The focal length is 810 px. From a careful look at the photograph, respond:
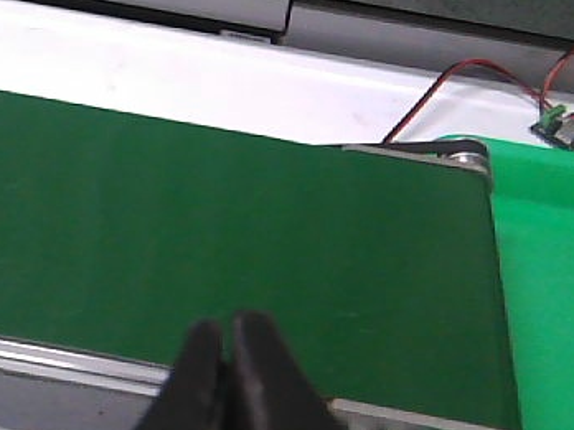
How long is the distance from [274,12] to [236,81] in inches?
2.60

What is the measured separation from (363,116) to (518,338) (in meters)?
0.186

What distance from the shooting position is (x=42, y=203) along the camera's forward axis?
1.205ft

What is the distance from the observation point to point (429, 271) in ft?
1.238

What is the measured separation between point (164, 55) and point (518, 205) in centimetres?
25.9

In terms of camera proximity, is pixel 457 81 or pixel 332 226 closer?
pixel 332 226

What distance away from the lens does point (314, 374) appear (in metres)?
0.330

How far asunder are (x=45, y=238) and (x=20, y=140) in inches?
2.57

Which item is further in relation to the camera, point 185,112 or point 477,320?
point 185,112

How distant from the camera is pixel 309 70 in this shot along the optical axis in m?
0.584

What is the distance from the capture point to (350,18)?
1.906ft

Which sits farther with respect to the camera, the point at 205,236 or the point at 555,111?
the point at 555,111

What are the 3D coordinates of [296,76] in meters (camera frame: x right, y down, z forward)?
(0.007, -0.099, 0.576)

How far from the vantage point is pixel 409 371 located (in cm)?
33.9

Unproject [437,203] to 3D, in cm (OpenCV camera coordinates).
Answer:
(7.4, -0.6, 40.9)

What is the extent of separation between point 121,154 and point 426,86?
27.3 centimetres

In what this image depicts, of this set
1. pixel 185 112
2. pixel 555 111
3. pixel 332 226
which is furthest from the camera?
pixel 555 111

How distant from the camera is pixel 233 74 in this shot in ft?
1.856

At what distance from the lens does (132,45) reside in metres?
0.572

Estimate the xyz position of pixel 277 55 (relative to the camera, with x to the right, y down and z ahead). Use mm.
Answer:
(-6, -117, 591)

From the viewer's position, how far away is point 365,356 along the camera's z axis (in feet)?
1.116

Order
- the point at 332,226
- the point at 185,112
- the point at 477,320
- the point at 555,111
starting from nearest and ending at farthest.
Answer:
1. the point at 477,320
2. the point at 332,226
3. the point at 185,112
4. the point at 555,111

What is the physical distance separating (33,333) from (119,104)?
0.237 metres
